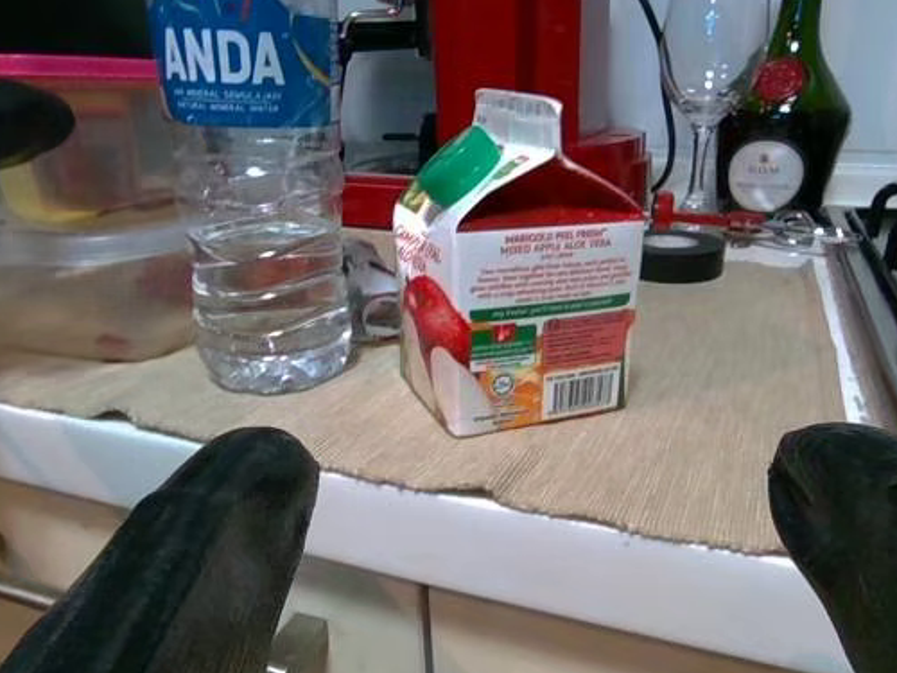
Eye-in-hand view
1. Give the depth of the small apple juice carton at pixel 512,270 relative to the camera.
The camera is 0.227 metres from the small apple juice carton at pixel 512,270.
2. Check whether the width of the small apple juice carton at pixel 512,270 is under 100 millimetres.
yep
